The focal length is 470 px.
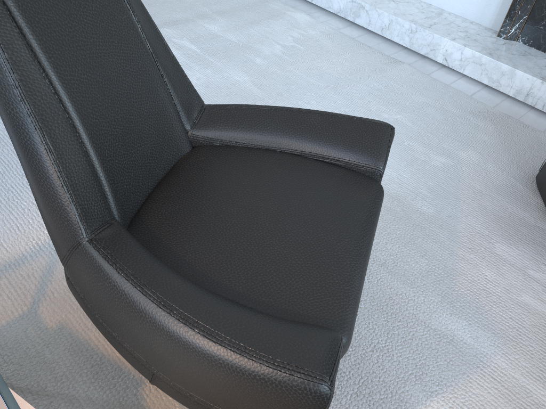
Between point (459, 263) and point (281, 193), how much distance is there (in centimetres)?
73

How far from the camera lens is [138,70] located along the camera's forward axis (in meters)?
1.06

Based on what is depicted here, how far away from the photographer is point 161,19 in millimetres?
2639

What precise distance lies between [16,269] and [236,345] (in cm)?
87

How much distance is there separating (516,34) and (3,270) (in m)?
2.66

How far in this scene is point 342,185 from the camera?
1193mm

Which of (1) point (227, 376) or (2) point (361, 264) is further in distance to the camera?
(2) point (361, 264)

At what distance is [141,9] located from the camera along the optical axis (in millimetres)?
1077

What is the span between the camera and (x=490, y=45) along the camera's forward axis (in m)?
2.53

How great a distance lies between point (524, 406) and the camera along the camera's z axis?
118 centimetres

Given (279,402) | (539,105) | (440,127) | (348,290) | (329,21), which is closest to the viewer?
(279,402)

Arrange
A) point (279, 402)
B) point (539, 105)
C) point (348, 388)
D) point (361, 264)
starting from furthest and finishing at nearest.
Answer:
1. point (539, 105)
2. point (348, 388)
3. point (361, 264)
4. point (279, 402)

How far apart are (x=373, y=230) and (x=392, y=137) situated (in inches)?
11.5

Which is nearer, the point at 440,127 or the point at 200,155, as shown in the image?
the point at 200,155

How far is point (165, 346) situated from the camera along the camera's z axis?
81cm

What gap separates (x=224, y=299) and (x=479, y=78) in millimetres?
2149

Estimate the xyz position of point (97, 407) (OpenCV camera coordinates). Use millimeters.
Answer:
(-400, 505, 1075)

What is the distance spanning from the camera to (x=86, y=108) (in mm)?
912

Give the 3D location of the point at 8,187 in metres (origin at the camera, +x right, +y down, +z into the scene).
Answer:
(-0.87, 0.01, 1.55)

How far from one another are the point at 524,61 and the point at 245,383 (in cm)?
234

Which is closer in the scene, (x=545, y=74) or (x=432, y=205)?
(x=432, y=205)

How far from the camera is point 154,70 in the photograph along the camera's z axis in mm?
1102

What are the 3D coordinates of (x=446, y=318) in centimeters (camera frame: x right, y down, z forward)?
(50, 38, 135)
